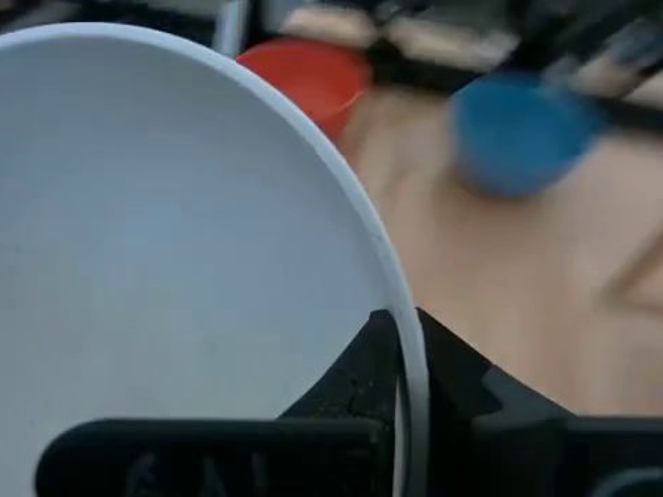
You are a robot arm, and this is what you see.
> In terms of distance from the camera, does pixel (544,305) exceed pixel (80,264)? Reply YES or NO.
YES
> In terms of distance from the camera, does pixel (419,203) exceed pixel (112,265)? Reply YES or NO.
YES
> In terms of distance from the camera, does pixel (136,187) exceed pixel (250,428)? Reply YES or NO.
YES
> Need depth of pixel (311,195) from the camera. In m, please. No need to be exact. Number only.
0.12
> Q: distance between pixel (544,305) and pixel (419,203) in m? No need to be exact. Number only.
0.16
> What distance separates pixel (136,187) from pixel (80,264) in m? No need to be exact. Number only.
0.03
